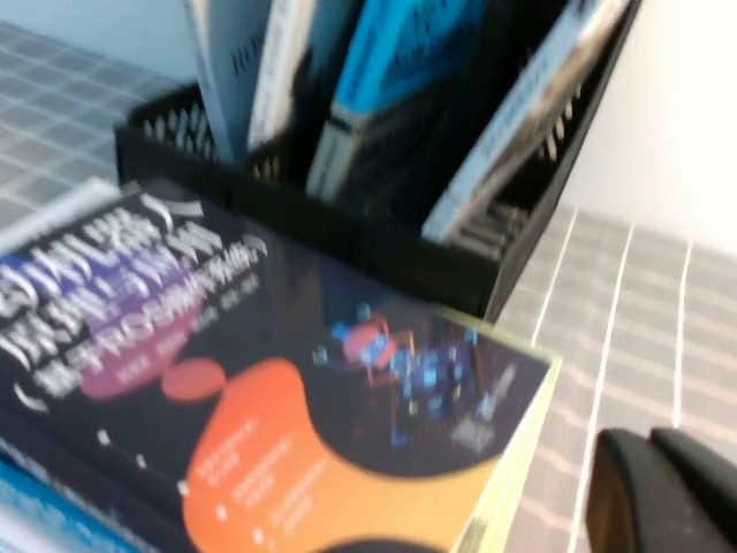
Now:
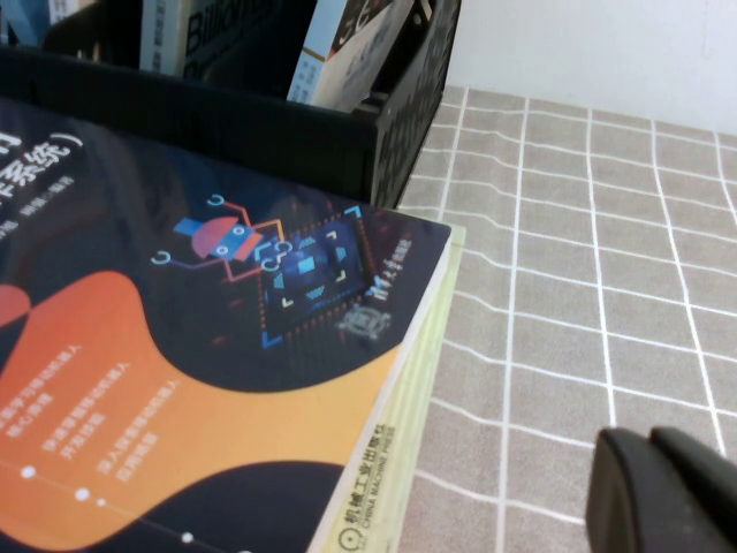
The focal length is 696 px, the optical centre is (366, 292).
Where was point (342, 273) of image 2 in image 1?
[458, 390]
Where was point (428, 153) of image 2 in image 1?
[533, 267]
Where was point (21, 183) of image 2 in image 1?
[220, 278]
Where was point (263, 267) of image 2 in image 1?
[396, 376]
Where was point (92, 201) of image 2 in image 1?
[271, 299]
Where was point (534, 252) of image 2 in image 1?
[620, 375]
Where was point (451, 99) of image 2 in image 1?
[561, 217]
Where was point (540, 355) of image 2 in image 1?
hidden
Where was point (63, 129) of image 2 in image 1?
[252, 234]
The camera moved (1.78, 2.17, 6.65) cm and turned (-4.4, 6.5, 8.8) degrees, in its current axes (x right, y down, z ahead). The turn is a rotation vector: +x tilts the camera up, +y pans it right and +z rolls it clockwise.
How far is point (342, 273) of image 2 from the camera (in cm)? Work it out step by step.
Same point in image 1: (458, 390)
Lens distortion: small
Without the rotation = (458, 390) rotated by (4.4, -6.5, -8.8) degrees = (388, 327)
Parallax in y = 327 - 273 = 54 px
Pixels from centre = 327 - 292 = 35 px
Depth = (focal length × move down - pixels from centre × move ahead) / parallax = (696 × 2.17 - 35 × 6.65) / 54 = (1510.32 - 232.75) / 54 = 1277.57 / 54 = 23.7 cm
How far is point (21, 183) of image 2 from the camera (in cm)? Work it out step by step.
Same point in image 1: (220, 278)
Lens distortion: small
Without the rotation = (220, 278) rotated by (4.4, -6.5, -8.8) degrees = (130, 253)
Parallax in x = 130 - 21 = 109 px
Pixels from centre = 130 - 366 = -236 px
Depth = (focal length × move right - pixels from centre × move ahead) / parallax = (696 × 1.78 - (-236) × 6.65) / 109 = (1238.88 - (-1569.4)) / 109 = 2808.28 / 109 = 25.8 cm
